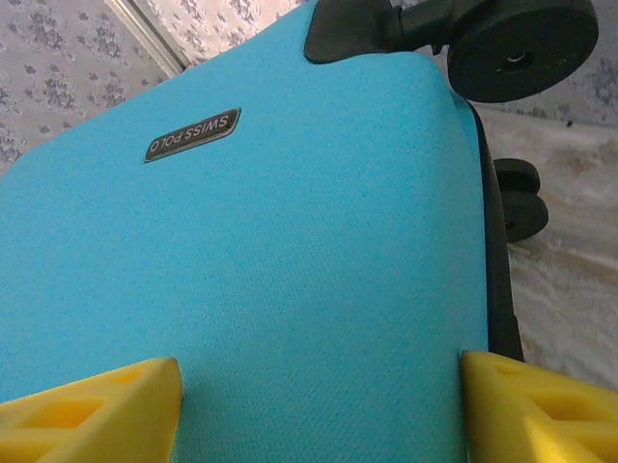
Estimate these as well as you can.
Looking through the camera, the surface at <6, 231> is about 20.7 centimetres away.
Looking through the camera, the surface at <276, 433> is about 7.9 centimetres away.
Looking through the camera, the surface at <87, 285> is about 14.0 centimetres away.
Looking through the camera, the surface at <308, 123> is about 12.5 centimetres away.
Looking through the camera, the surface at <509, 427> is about 6.7 centimetres away.
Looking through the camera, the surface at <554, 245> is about 28.5 centimetres away.
